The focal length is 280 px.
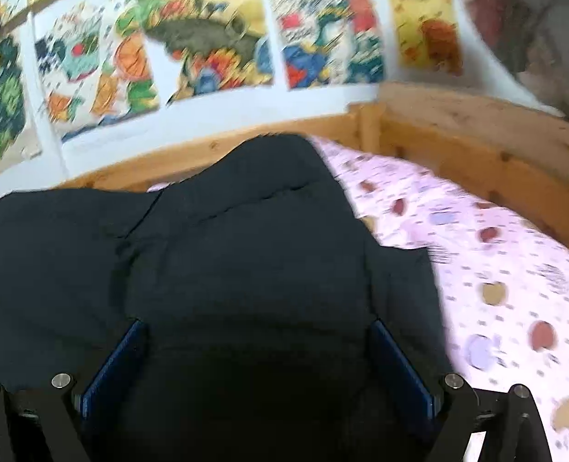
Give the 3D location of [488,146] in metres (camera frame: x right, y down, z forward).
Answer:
(0.289, -0.119, 0.309)

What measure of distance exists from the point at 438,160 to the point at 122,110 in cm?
61.5

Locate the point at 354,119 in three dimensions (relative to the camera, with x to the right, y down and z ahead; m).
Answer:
(0.151, -0.235, 0.557)

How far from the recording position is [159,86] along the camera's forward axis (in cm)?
48.9

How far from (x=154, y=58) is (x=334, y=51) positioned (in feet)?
1.262

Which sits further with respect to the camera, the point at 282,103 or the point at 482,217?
the point at 282,103

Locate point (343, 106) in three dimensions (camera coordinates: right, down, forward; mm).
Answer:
(140, -287, 601)

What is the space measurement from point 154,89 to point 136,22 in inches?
6.52

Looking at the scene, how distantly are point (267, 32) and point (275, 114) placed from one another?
0.189m

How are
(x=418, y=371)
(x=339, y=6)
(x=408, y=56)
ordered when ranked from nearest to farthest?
1. (x=418, y=371)
2. (x=339, y=6)
3. (x=408, y=56)

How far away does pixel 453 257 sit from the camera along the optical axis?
153mm

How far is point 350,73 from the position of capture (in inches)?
22.45

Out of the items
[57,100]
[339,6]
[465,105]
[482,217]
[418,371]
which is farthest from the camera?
[339,6]

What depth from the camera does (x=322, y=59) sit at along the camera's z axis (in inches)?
21.31

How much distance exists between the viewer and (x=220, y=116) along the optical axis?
21.69 inches

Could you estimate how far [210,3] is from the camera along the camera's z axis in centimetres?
42.7

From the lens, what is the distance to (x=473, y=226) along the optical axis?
169 mm

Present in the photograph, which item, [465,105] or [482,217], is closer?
[482,217]

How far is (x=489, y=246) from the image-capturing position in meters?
0.149

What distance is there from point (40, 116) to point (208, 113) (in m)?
0.404

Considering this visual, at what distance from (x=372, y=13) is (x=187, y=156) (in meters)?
0.553

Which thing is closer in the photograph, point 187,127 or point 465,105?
point 465,105

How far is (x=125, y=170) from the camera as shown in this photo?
493 mm
